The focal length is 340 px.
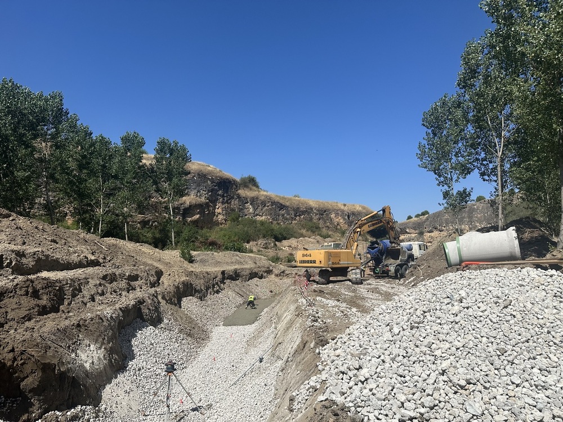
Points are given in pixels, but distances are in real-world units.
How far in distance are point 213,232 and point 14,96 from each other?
26122mm

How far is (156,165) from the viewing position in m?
44.0

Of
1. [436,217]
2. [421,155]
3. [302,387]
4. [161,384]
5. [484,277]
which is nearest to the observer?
[302,387]

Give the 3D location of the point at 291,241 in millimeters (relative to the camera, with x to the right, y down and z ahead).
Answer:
(1618, 4767, 53031)

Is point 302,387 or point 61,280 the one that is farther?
point 61,280

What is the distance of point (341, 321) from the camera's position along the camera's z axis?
10.6 meters

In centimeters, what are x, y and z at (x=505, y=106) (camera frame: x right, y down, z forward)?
(1498, -697, 2280)

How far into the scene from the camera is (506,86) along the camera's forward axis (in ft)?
62.0

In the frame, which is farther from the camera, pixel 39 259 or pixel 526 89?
pixel 526 89

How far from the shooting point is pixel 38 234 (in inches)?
613

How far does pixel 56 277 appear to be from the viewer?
39.5 feet

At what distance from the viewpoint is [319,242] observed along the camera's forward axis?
181 feet

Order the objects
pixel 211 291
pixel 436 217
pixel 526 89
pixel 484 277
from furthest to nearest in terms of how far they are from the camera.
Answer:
pixel 436 217, pixel 211 291, pixel 526 89, pixel 484 277

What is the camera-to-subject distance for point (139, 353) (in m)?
12.4

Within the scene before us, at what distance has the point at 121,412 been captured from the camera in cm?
922

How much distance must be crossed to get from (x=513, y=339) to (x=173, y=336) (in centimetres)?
1272

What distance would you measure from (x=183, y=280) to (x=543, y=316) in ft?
57.8

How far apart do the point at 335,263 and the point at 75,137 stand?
105ft

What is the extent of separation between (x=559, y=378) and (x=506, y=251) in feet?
32.0

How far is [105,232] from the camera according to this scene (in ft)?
102

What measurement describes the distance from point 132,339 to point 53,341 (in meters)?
4.02

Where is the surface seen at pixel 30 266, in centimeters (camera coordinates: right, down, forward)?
(-933, 206, 1266)
